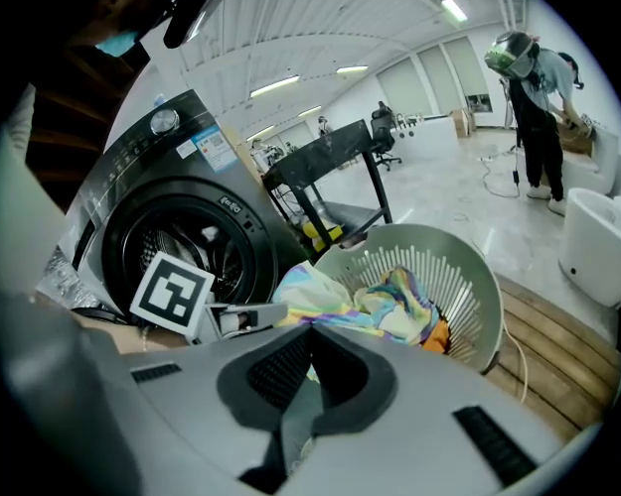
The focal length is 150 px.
**Question:** Give me the depth of point (268, 266). Measure in millimetres.
**Answer:** ~426 mm

**Question:** Answer this for the image: point (267, 290) closer to the camera than point (397, 137)? (Y/N)
**Answer:** Y

**Question:** Depth check: is point (313, 117) in front of point (248, 176) from the camera's point of view? (Y/N)
**Answer:** N

**Question:** Please estimate how far point (267, 290) lies from point (369, 271). Measure in millimetres.
**Answer:** ~311 mm

**Question:** I need the actual distance from point (242, 222) to point (397, 137), not the on-screen one. Measure in millimetres.
**Answer:** ~3203 mm

**Question:** For this image, is point (242, 222) less than 200 mm away from the camera? (Y/N)
**Answer:** N

**Question:** What is the depth value of point (369, 271) in millimetres?
**Answer:** ~414 mm

